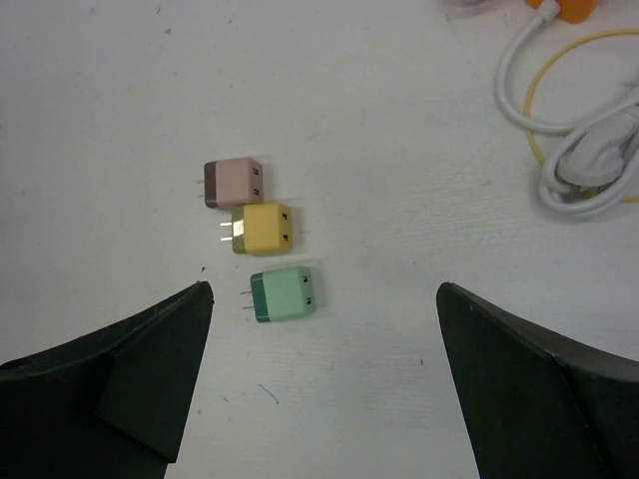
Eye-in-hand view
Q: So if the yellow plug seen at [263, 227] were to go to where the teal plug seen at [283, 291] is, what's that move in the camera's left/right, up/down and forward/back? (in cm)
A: right 1.7 cm, then down 5.2 cm, then back 0.7 cm
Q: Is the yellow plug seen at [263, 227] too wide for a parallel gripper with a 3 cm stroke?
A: yes
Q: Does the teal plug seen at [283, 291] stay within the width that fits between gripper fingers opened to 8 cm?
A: yes
